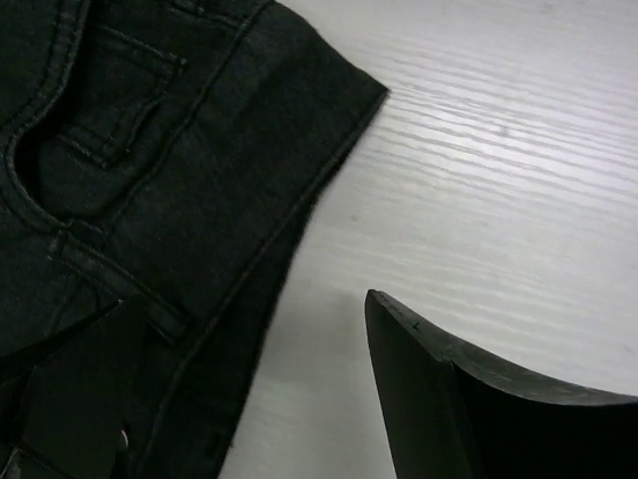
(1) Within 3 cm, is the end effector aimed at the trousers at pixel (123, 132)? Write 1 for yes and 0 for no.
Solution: 0
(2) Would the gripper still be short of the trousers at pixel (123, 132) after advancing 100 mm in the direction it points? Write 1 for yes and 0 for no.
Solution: 0
